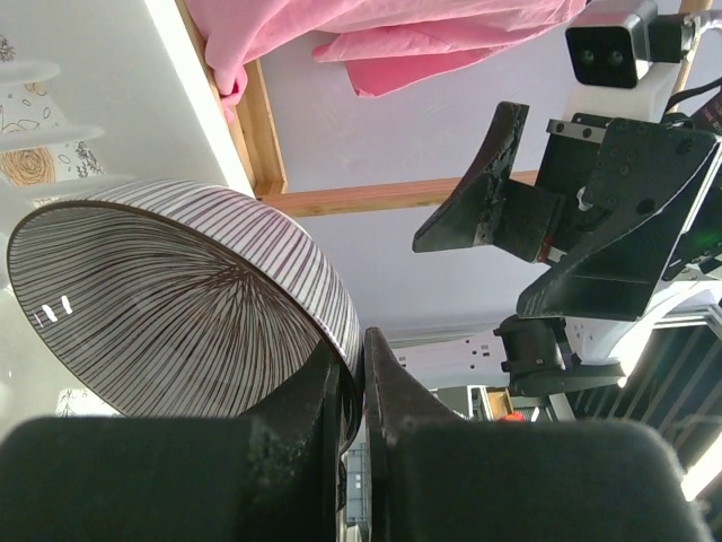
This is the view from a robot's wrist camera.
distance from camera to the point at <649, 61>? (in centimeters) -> About 24.8 cm from the camera.
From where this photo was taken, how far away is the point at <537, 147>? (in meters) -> Roughly 0.702 m.
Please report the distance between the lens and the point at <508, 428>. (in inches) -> Roughly 1.3 in from the viewpoint.
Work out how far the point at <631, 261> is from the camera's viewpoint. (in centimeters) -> Depth: 23.3 cm.
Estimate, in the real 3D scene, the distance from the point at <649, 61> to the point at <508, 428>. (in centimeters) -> 29.6 cm
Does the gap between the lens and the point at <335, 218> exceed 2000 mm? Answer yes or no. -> No
